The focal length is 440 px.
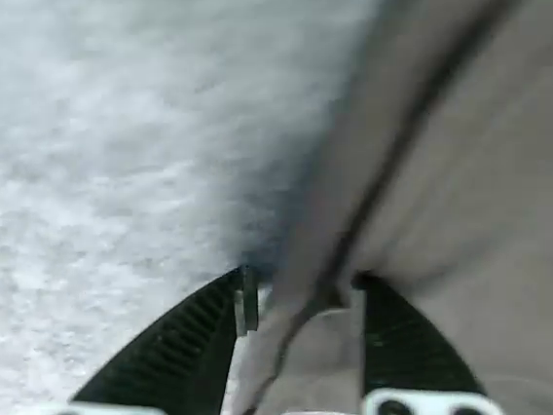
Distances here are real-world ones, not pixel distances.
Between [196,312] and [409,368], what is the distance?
49 mm

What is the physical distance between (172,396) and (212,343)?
1.6cm

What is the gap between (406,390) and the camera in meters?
0.082

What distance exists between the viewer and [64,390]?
0.183m

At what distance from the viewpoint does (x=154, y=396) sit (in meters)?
0.082

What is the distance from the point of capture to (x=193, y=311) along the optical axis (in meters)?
0.104

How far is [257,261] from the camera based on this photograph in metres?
0.130

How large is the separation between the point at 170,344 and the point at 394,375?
1.82 inches

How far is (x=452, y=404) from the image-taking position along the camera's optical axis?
76 millimetres

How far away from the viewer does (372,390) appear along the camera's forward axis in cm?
8.2

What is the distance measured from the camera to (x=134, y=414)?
2.89 inches

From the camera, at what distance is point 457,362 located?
3.48 inches

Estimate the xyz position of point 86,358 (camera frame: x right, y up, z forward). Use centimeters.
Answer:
(-7.1, -5.6, 16.6)

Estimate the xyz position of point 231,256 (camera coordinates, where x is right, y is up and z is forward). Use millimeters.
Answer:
(-13, -15, 131)

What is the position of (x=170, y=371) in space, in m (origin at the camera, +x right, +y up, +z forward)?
(-0.021, -0.032, 0.088)

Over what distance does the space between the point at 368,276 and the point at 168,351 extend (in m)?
0.058
